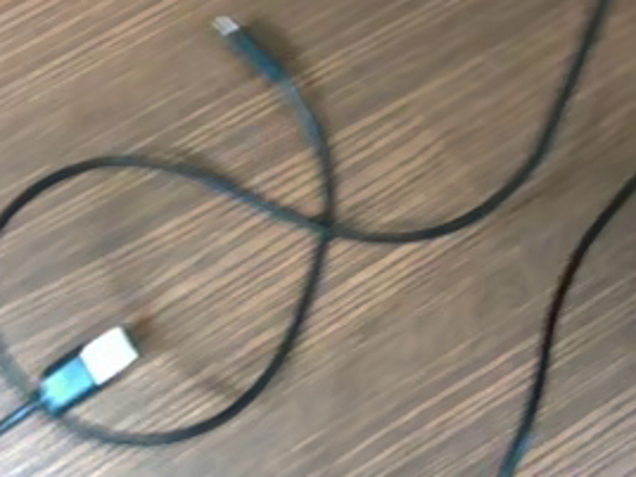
what depth is point 594,466 at
Use a full sentence.
=> Seen from the camera, point 594,466 lies at a depth of 23.7 centimeters.
distance from camera to point 513,274? Use a full sentence.
=> Point 513,274 sits 24.9 centimeters from the camera.
Please report the distance between the lens and point 589,84. Use a full sentence.
=> The distance from the camera to point 589,84 is 25.9 centimeters.
